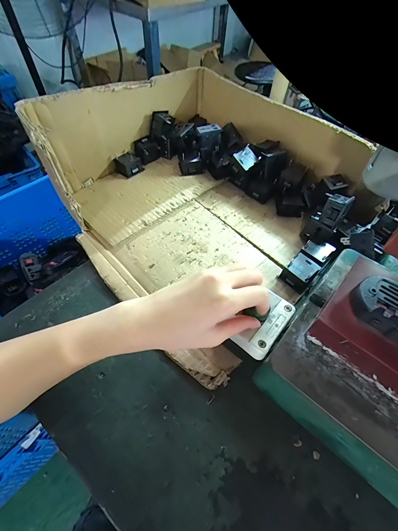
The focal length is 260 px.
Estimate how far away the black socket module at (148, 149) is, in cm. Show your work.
Edge pixels: (141, 138), (152, 162)
True span ~ 5.0 cm
Span in the image = sqrt((152 - 141)**2 + (162 - 138)**2) = 26 px
Distance = focal length * true span / span in the image = 260 * 5.0 / 26 = 50.0 cm
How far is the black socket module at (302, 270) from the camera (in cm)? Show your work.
Edge pixels: (309, 257), (287, 285)
True span ~ 4.8 cm
Span in the image = sqrt((309 - 287)**2 + (285 - 257)**2) = 36 px
Distance = focal length * true span / span in the image = 260 * 4.8 / 36 = 34.7 cm
